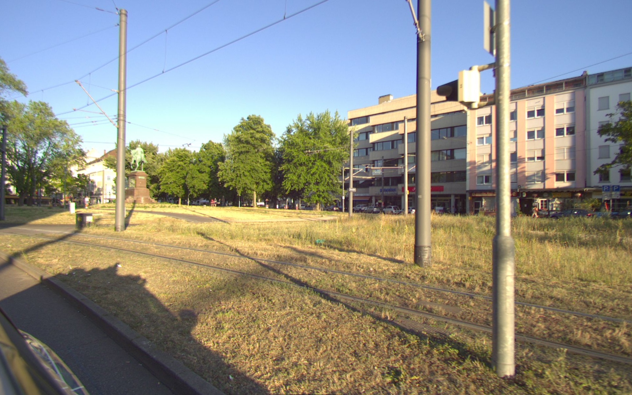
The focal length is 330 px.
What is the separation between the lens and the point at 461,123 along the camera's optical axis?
188ft

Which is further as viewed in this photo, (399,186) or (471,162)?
(399,186)

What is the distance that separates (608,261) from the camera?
29.5 feet

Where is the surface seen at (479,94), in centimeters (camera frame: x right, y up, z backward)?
(144, 84, -281)

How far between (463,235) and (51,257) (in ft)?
43.1

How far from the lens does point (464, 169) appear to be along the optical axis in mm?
56818

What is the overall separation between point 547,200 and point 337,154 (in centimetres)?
2943

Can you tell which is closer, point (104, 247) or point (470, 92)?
point (470, 92)

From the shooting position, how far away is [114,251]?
10.2 meters

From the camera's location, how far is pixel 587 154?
41239mm

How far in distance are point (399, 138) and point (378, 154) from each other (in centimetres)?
590

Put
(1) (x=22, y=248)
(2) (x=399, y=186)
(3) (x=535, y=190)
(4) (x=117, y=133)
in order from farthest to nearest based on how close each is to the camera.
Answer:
1. (2) (x=399, y=186)
2. (3) (x=535, y=190)
3. (4) (x=117, y=133)
4. (1) (x=22, y=248)

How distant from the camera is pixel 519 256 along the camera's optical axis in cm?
924

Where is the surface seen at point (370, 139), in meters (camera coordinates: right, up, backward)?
(13.50, 12.65, -74.89)

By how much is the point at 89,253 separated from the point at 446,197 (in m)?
64.6

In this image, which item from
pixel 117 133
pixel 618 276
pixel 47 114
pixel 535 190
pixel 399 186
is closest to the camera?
pixel 618 276

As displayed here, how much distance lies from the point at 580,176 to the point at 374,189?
3782 centimetres

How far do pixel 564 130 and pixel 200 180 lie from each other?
65305 mm

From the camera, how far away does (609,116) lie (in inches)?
1576

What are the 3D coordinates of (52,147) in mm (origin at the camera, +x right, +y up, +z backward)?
(-62394, 11365, -79094)

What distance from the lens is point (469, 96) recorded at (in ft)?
9.28

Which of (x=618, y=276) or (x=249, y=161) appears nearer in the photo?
(x=618, y=276)

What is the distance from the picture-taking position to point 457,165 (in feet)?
189
